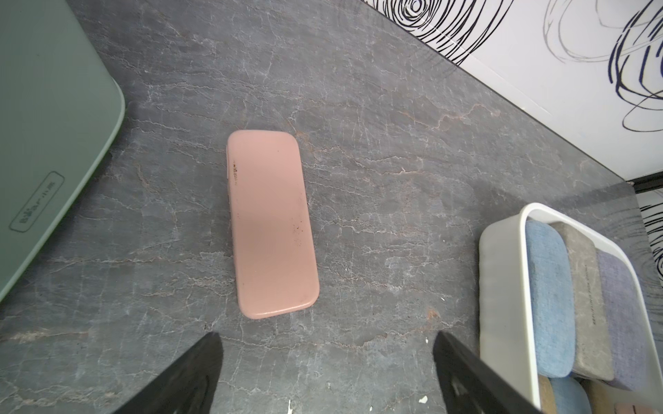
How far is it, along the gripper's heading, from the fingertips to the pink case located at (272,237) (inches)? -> I'd say 4.4 inches.
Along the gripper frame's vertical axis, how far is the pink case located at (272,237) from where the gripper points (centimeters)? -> You'd move 2.6 centimeters down.
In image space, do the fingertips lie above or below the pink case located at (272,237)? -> The fingertips appear below the pink case located at (272,237) in the camera image.
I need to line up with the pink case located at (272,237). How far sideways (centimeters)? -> 5.0 centimeters left or so.
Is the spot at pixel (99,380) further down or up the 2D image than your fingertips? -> The spot at pixel (99,380) is further down in the 2D image.
